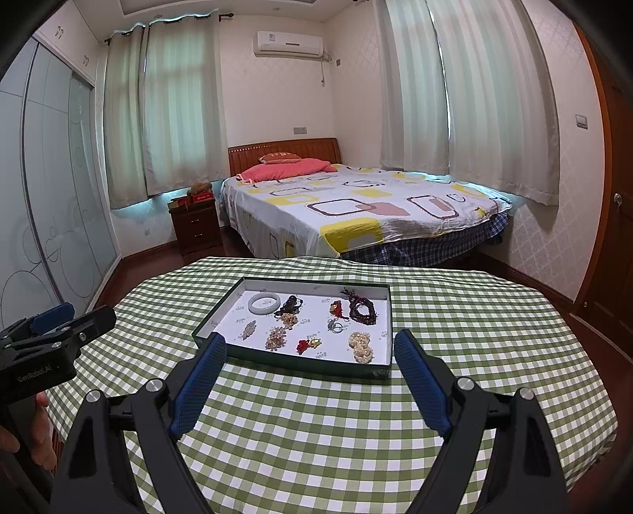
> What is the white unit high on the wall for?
Cooling or heating the room
> Work out whether the dark green tray at 367,371 or the red charm at 304,346 is the more distant one.
The red charm
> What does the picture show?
Black grippers reach toward a tray of jewelry on a green checkered tablecloth, in a bedroom with a bed, curtains and a wardrobe.
> Distance between the point at 447,427 and the dark green tray at 367,371 please
Measure in mm. Roughly is fine.
271 millimetres
> Give me the range from the camera to the point at 239,127. Measure in mm. Roughly is fine.
2240 millimetres
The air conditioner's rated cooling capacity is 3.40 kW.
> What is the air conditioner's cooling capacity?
3.40 kW
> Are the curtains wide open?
No, the curtains are drawn closed.
> From where the camera sits, does the point at 330,210 lie nearer than the point at 169,264? (Y/N)
Y
